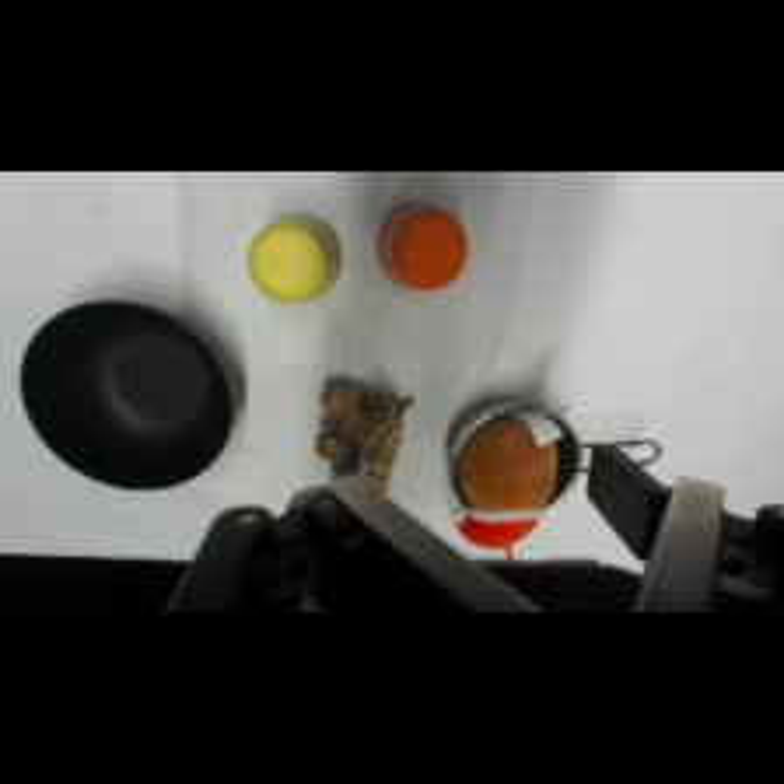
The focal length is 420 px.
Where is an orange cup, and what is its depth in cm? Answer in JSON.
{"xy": [421, 246], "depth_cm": 31.7}
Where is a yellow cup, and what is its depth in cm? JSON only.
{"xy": [295, 260], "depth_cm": 32.2}
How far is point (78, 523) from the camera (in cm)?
47.7
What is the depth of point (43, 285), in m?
0.388
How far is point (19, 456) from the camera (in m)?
0.445
